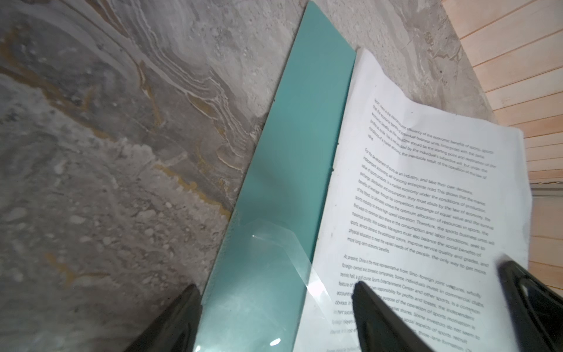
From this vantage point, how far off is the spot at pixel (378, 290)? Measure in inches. The camera is 6.7 in from the spot at pixel (378, 290).
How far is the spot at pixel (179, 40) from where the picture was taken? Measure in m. The depth is 0.097 m.
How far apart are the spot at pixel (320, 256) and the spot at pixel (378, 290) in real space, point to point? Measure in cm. About 7.5 cm, straight-line.
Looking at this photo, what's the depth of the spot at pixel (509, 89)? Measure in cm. The depth is 38.2 cm.
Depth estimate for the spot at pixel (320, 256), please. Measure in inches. It's 5.5 in away.
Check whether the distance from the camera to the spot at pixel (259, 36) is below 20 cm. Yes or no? Yes
